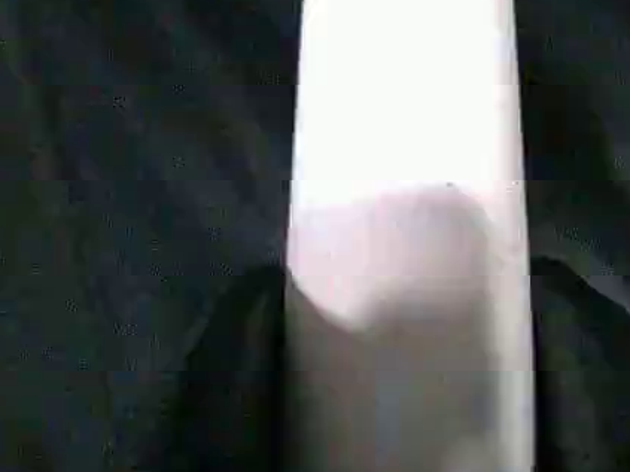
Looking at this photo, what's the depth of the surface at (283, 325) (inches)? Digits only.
3.5

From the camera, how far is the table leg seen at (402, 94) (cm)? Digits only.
8.8

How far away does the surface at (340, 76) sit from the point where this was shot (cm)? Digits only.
9.2

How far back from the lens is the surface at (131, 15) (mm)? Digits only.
174

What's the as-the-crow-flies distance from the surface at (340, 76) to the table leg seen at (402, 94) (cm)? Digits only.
1.1

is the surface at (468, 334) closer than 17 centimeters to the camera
yes

